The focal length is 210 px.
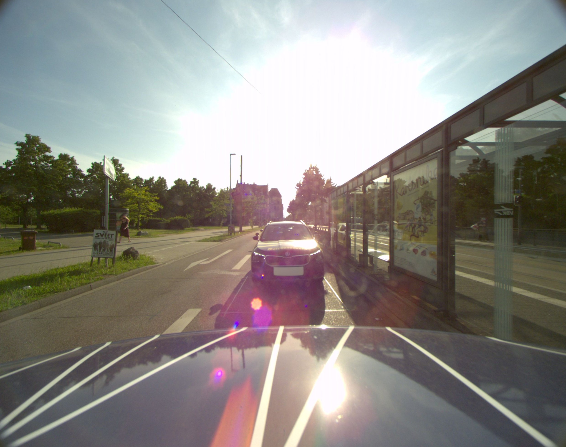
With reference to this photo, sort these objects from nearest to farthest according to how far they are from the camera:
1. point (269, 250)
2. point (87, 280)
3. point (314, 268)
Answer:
point (314, 268)
point (269, 250)
point (87, 280)

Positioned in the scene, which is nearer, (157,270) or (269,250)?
(269,250)

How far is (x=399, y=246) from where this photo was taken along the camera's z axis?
369 cm

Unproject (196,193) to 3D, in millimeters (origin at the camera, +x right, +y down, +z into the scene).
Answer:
(-23655, -8336, 56819)

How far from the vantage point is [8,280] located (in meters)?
5.55

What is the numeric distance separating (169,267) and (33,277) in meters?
3.42

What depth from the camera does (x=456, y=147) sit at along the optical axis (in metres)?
2.51

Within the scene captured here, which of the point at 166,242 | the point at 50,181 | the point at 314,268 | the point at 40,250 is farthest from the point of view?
the point at 50,181

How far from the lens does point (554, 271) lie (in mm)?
7232

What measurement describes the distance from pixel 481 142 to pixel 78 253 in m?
14.2

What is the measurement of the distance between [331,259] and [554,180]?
24.3 m

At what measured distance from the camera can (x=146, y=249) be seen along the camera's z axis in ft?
38.4

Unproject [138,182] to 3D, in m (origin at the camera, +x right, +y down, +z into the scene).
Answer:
(-29.52, -8.41, 42.25)

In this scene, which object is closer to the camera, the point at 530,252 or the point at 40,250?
the point at 530,252

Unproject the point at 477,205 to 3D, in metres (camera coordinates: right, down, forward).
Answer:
(21.53, -2.00, 22.98)

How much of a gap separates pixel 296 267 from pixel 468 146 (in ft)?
10.6

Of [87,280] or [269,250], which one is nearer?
[269,250]

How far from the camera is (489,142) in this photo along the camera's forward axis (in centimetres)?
209

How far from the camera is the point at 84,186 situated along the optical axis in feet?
131

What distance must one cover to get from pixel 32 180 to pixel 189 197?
27.5 m

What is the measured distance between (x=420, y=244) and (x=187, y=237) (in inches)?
768

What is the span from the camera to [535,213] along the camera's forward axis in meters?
21.5

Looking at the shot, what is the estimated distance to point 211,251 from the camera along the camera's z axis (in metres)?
11.9
